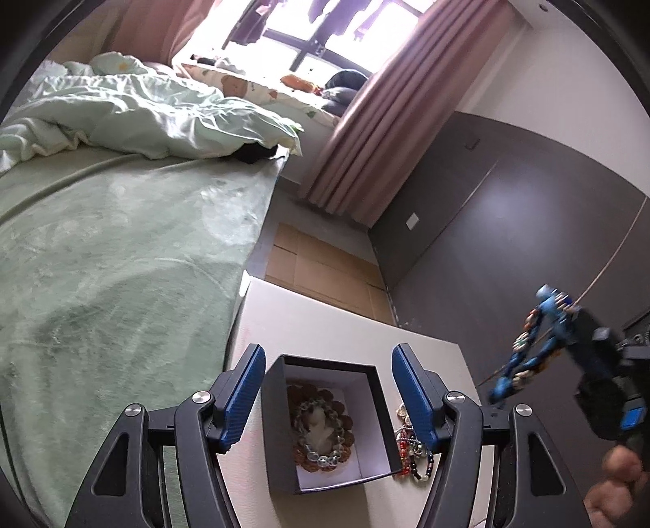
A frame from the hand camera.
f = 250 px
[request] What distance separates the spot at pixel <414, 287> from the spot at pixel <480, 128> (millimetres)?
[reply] 1009 mm
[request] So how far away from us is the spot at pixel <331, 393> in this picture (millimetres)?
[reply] 243 mm
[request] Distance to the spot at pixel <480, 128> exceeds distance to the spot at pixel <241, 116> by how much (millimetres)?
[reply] 449 mm
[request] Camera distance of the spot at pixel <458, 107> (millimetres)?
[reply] 1213 mm
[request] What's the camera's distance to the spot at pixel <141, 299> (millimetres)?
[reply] 208 mm
